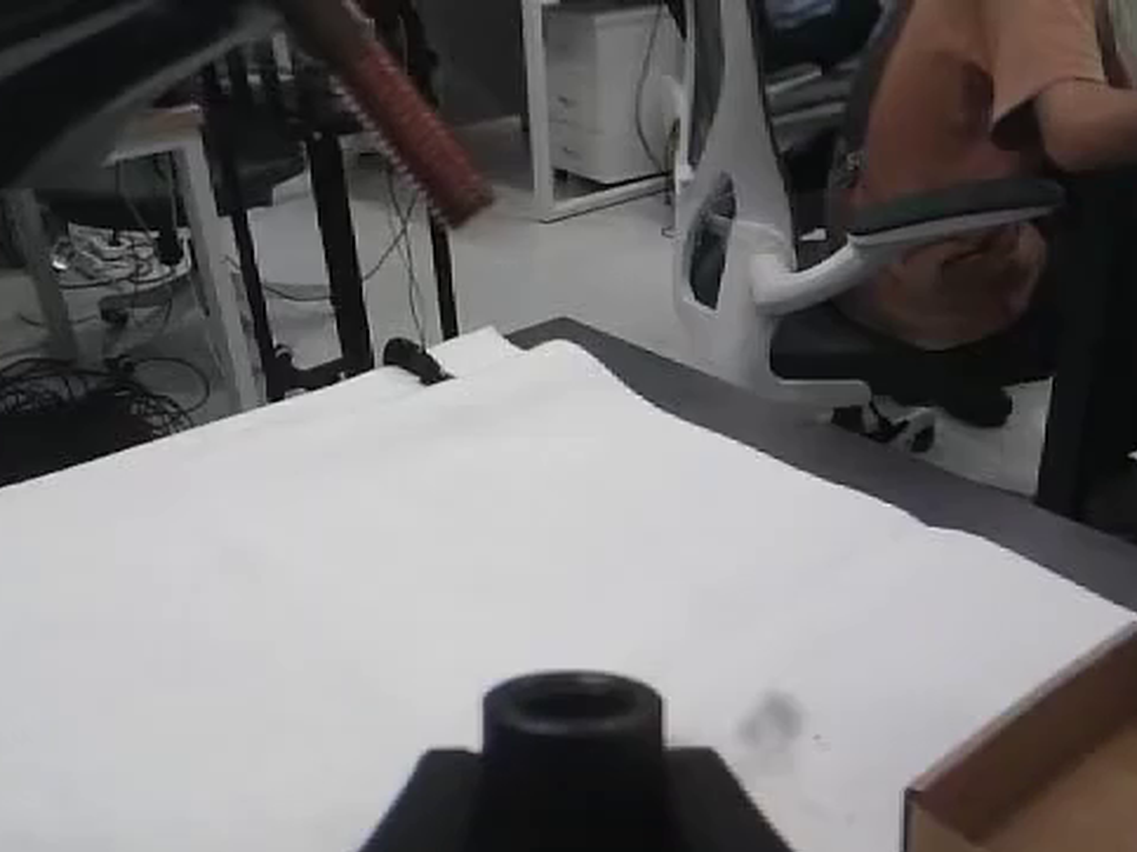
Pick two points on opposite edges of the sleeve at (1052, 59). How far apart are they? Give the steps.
True size ~ 12.9 cm
Edge pixels: (988, 66), (1103, 54)
Size in the image = sqrt((1103 - 988)**2 + (66 - 54)**2) = 116 px
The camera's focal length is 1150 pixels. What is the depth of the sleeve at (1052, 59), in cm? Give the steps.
Depth = focal length * true size / size in the image = 1150 * 12.9 / 116 = 127.9 cm
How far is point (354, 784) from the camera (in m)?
0.48
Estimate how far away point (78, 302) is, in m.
3.12
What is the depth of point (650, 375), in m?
0.82
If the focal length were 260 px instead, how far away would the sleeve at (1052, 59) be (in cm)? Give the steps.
Depth = focal length * true size / size in the image = 260 * 12.9 / 116 = 28.9 cm
